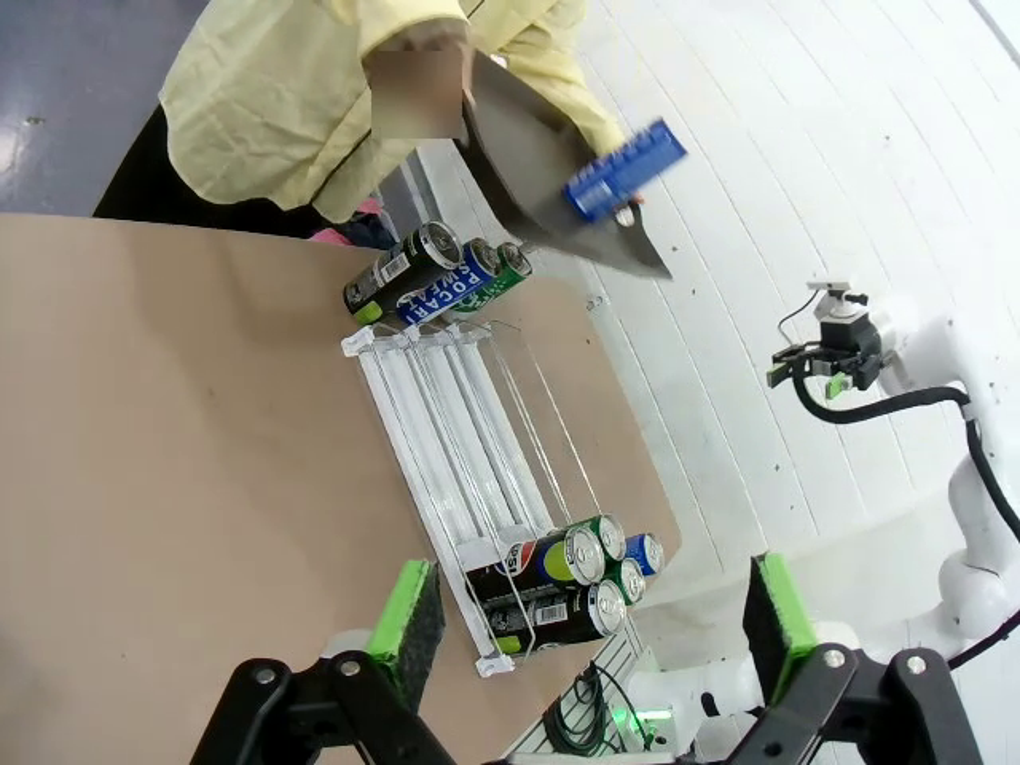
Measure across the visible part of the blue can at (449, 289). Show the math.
True size ≈ 12.8 cm
Edge pixels: (410, 324), (495, 249)
Apparent size = sqrt((495 - 410)^2 + (324 - 249)^2) = 113 px
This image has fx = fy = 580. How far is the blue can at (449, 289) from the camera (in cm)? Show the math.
Distance from the camera = focal length * true size / apparent size = 580 * 12.8 / 113 = 65.7 cm
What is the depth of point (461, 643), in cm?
54.6
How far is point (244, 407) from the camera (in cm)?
45.7
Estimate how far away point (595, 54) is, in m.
2.10
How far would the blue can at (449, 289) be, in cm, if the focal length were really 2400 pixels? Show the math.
Distance from the camera = focal length * true size / apparent size = 2400 * 12.8 / 113 = 271.9 cm
